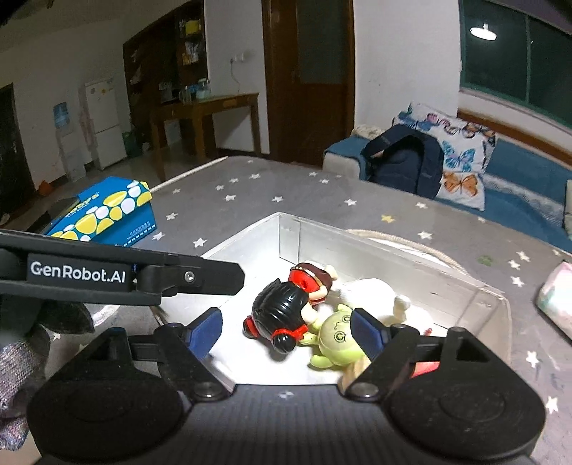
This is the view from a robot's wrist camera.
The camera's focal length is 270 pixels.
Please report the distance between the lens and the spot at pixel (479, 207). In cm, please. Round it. 114 cm
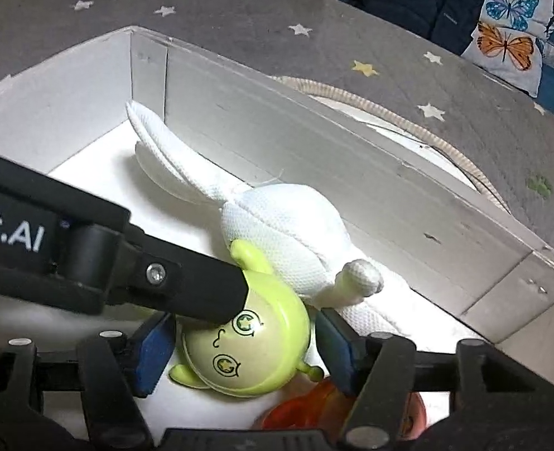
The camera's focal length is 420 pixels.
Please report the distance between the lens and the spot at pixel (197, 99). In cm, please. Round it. 22 cm
